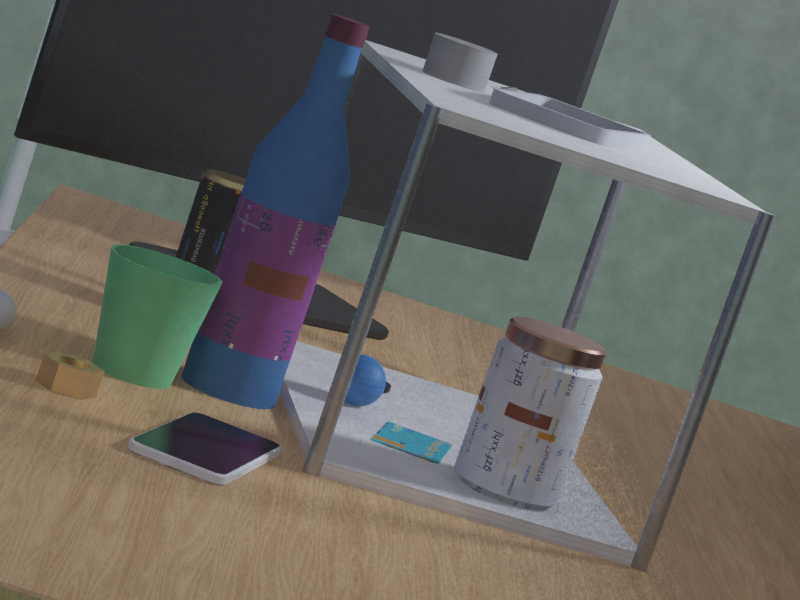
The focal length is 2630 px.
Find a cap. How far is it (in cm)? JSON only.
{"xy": [459, 62], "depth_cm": 206.2}
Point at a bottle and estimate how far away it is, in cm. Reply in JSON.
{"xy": [279, 236], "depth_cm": 197.5}
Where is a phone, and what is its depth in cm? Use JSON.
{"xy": [205, 448], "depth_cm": 179.7}
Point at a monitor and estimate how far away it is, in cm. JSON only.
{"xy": [259, 63], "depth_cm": 239.2}
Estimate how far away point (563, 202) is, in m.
4.983
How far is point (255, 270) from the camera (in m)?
1.981
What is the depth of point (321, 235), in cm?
199.0
